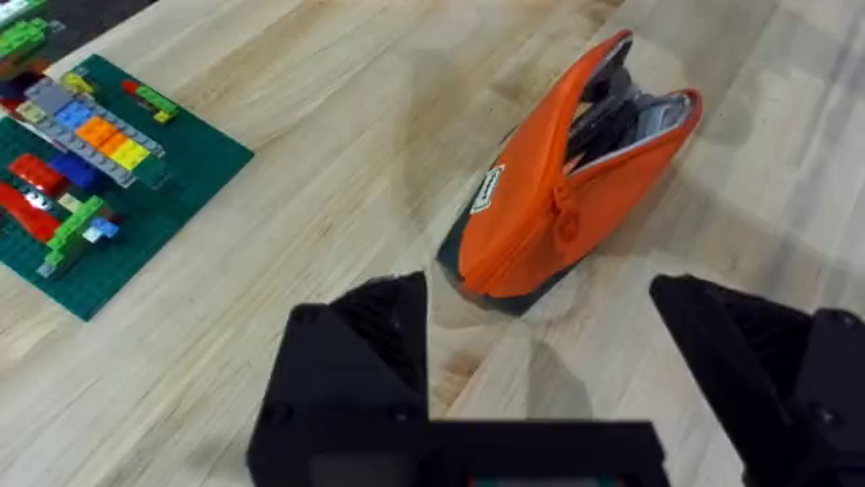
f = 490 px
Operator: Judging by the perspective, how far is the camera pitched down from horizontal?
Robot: About 64°.
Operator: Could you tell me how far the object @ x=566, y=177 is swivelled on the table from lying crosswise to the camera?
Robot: About 44°.
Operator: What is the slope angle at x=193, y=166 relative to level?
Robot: About 2°.
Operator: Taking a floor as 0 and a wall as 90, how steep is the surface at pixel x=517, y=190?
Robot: About 67°.
